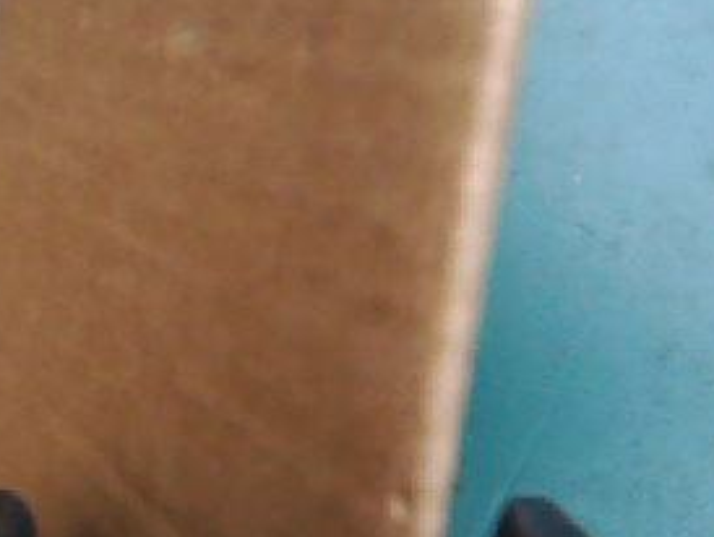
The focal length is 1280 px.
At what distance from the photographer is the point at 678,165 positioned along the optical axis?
0.177 meters

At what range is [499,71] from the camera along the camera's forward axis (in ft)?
0.259

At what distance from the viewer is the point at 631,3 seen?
0.174 meters

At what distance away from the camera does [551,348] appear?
18.0cm

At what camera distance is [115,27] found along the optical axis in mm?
127

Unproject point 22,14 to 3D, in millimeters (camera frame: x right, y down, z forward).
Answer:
(-41, -31, 155)

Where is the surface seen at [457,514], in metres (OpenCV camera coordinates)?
(0.014, 0.035, 0.183)

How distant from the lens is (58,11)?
0.469 ft

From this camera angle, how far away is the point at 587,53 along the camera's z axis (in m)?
0.175

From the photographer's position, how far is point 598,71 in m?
0.175

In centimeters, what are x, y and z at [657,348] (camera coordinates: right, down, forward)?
(4.1, 1.1, 18.0)

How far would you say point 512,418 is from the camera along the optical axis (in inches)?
7.15
